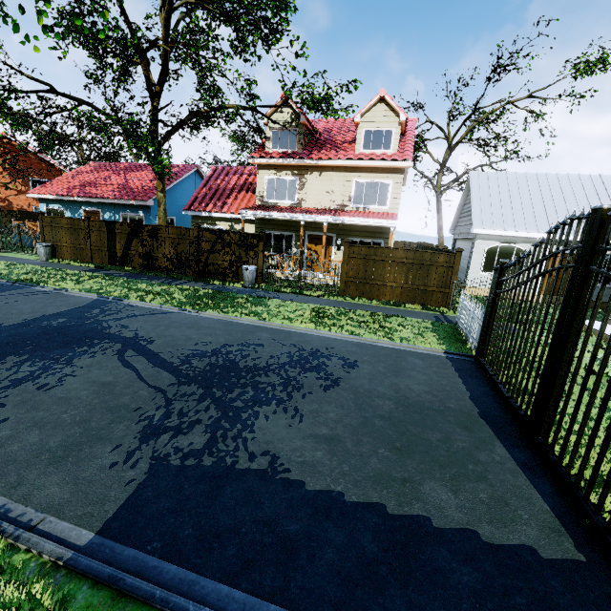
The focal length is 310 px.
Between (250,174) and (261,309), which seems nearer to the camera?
(261,309)

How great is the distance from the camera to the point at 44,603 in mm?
2334

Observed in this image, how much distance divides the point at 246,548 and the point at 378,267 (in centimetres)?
1133

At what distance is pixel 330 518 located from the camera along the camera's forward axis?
322 centimetres

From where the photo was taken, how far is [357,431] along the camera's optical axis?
4.65m

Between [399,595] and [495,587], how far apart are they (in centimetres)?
88

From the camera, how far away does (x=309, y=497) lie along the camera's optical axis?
3.45 metres

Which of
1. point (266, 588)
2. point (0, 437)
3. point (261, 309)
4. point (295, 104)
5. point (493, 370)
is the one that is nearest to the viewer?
point (266, 588)

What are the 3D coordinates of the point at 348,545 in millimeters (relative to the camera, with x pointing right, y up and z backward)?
(420, -2324, -2957)

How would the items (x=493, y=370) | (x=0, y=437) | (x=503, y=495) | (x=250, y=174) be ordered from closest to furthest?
(x=503, y=495)
(x=0, y=437)
(x=493, y=370)
(x=250, y=174)

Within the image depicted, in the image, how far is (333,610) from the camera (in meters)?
2.46

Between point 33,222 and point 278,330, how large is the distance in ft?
81.3

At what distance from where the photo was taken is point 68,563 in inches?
102

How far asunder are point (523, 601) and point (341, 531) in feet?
5.23

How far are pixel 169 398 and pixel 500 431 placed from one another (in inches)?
215

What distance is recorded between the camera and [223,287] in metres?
13.7

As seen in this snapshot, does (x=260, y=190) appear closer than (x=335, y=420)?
No

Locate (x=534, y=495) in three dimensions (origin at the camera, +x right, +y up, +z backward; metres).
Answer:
(2.78, -2.32, -3.72)

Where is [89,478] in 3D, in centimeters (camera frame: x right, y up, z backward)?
(-246, -197, -348)

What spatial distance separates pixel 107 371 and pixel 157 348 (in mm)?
1279

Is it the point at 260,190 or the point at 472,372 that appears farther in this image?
the point at 260,190

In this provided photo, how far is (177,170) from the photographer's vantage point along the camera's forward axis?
23.2 meters

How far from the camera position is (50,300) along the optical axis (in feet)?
33.4
